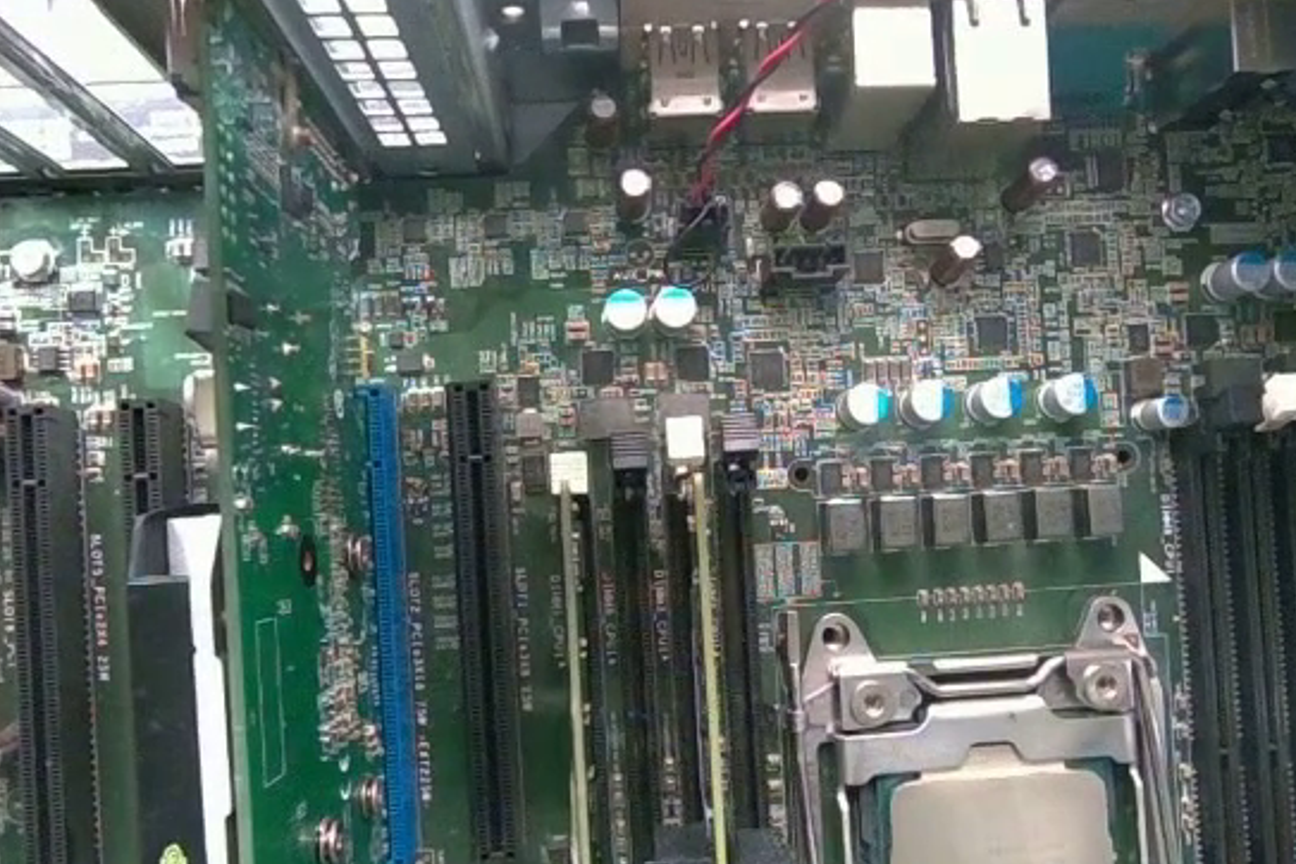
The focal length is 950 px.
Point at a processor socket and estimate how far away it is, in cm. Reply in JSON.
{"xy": [1003, 838], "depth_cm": 18.1}
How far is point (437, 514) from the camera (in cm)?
18.5
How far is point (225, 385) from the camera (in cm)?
11.3
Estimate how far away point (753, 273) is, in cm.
18.8
